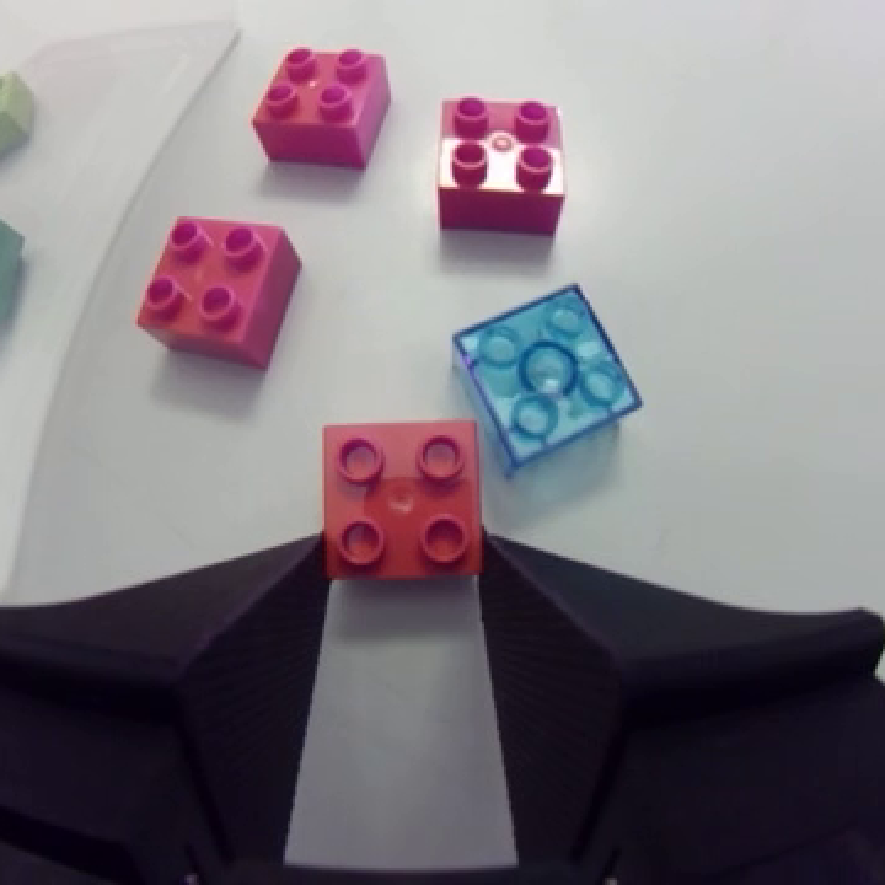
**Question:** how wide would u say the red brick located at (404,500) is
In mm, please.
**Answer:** 30mm

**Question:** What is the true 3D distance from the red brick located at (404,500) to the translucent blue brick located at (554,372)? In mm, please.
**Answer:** 41mm

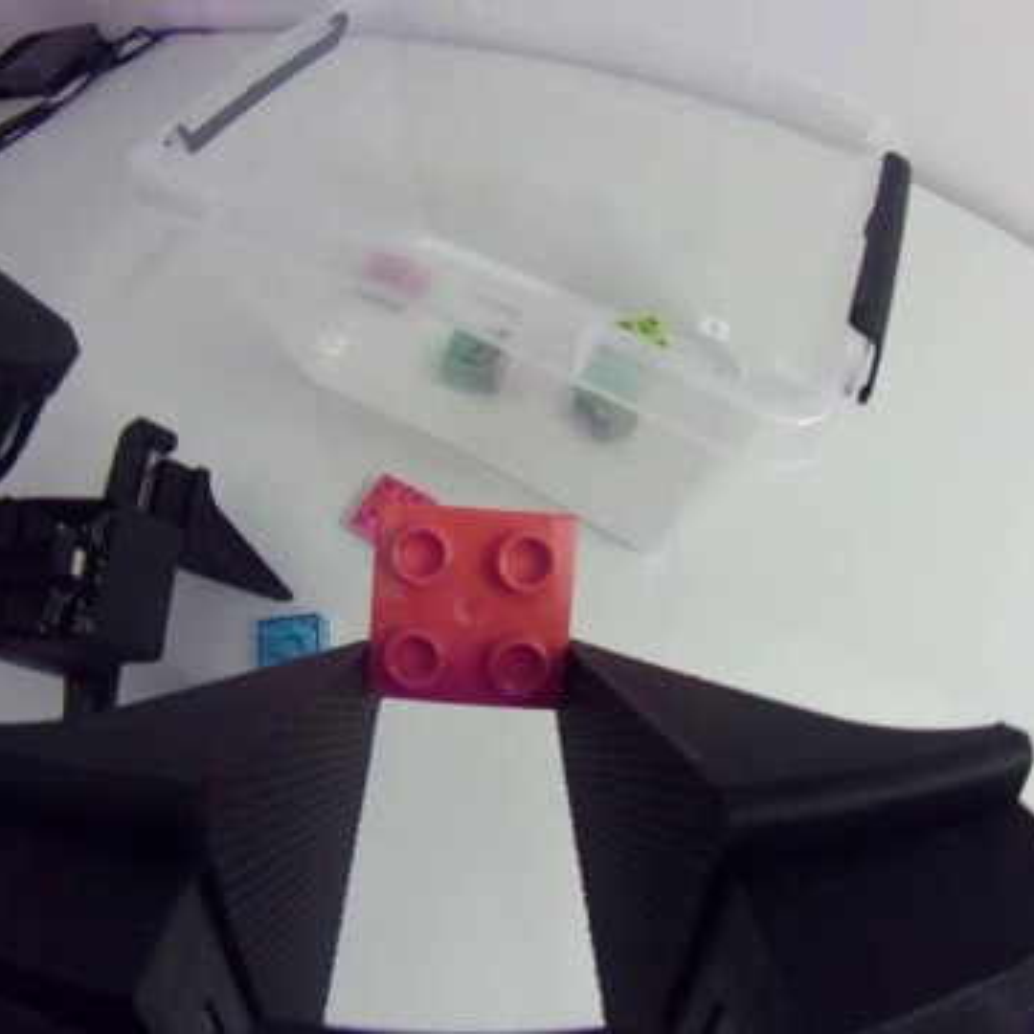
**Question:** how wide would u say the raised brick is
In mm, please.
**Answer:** 30mm

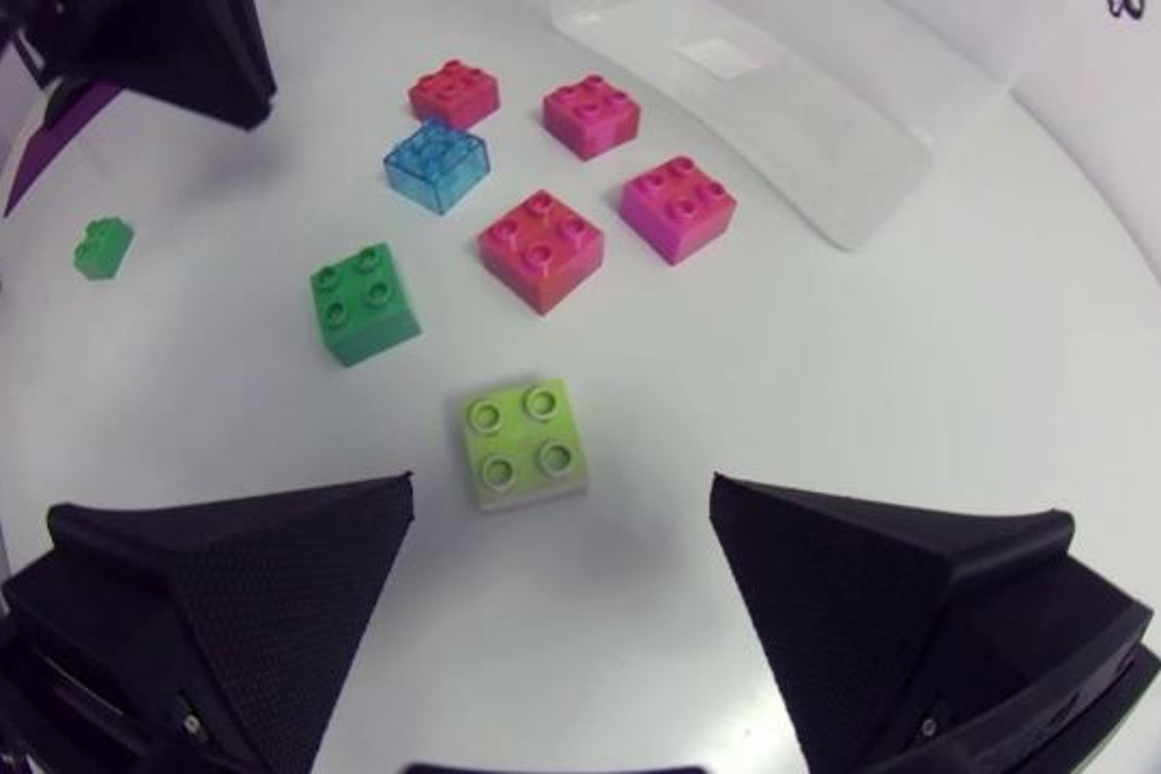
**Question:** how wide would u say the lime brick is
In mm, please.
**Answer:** 31mm

